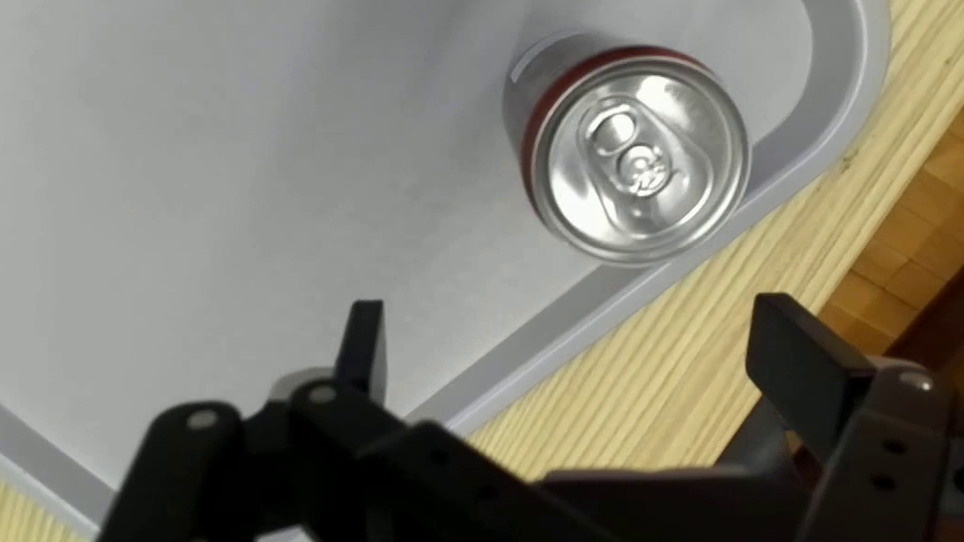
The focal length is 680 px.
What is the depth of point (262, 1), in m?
0.255
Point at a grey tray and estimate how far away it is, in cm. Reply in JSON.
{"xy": [176, 151], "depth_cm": 27.6}
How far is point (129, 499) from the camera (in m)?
0.088
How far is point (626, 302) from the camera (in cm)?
27.8
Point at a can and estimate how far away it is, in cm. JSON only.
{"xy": [622, 114], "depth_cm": 16.8}
